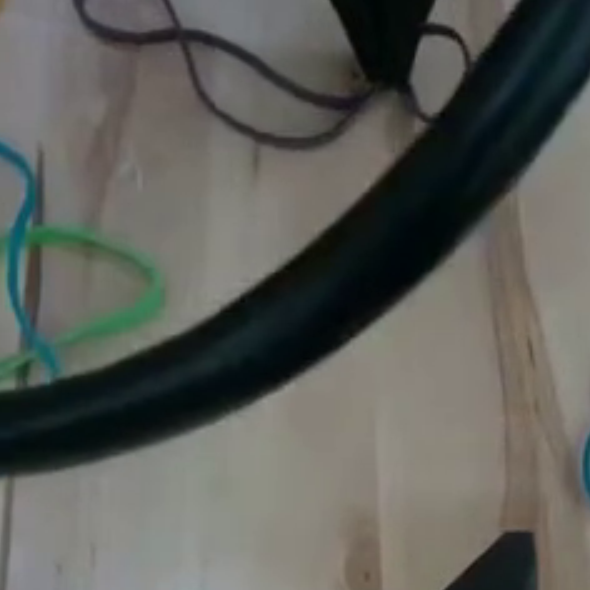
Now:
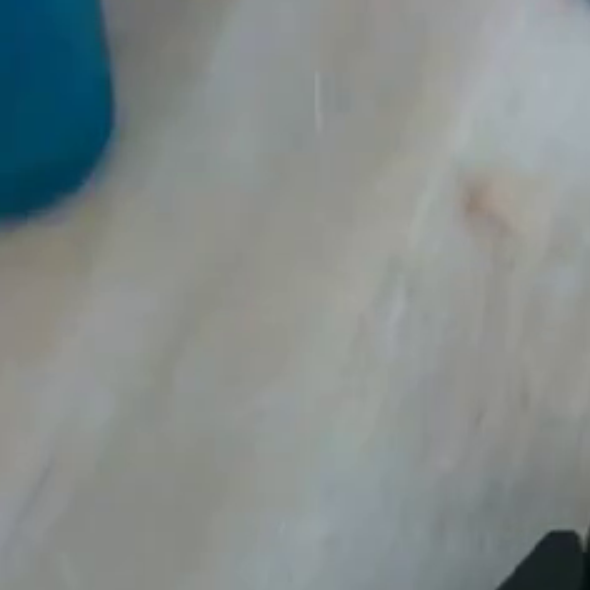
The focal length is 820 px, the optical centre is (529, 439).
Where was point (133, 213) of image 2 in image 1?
out of view
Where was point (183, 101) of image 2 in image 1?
out of view
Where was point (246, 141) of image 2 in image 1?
out of view
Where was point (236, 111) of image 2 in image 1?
out of view
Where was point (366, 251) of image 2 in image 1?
out of view
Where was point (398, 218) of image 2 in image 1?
out of view
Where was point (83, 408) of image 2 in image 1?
out of view
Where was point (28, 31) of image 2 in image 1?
out of view
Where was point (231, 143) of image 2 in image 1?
out of view
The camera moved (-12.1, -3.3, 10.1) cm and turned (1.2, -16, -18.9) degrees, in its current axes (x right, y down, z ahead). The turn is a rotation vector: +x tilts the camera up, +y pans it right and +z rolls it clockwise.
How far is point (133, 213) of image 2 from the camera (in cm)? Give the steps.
In image 1: out of view, so can't triangulate
Depth: about 13.1 cm
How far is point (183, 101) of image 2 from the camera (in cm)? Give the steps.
In image 1: out of view, so can't triangulate
Depth: about 13.7 cm
